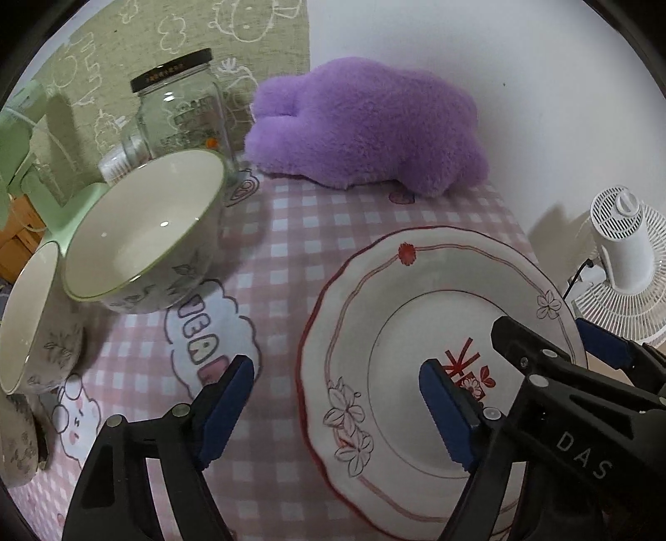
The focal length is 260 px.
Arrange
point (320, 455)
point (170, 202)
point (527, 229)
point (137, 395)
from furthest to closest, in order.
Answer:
point (527, 229) > point (170, 202) > point (137, 395) > point (320, 455)

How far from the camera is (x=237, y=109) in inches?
8.78

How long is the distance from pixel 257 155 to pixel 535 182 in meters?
0.415

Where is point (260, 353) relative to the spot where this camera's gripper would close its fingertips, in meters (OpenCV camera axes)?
(-0.043, 0.001, 0.010)

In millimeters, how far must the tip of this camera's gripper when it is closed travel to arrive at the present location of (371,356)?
20

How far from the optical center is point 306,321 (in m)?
0.151

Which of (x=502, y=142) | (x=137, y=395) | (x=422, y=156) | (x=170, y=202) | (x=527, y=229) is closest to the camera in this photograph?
(x=137, y=395)

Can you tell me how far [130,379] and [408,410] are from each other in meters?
0.179

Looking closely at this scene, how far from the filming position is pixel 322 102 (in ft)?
0.551

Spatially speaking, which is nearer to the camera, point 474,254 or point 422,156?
point 474,254

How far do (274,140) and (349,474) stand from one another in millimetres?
232

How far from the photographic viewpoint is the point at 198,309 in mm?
154

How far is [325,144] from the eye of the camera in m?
0.178

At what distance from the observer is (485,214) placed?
20.5 cm

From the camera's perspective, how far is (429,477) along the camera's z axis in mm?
99

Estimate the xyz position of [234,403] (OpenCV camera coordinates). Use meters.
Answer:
(-0.040, 0.044, 0.088)

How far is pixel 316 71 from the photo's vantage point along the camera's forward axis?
16.9 cm

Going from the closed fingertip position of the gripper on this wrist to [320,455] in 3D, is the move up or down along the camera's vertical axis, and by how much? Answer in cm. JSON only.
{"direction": "down", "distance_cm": 2.9}

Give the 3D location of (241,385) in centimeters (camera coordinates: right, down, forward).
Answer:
(-3.9, 3.9, 9.6)

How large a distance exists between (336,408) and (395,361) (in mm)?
52

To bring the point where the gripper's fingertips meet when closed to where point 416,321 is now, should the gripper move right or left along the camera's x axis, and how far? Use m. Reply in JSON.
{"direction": "right", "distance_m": 0.049}

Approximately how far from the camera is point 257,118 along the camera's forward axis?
195 mm

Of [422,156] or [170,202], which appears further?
[422,156]

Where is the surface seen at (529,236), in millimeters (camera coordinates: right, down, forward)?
(402, -112, 413)

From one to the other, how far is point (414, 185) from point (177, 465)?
0.774 feet

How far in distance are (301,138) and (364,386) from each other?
18.6cm
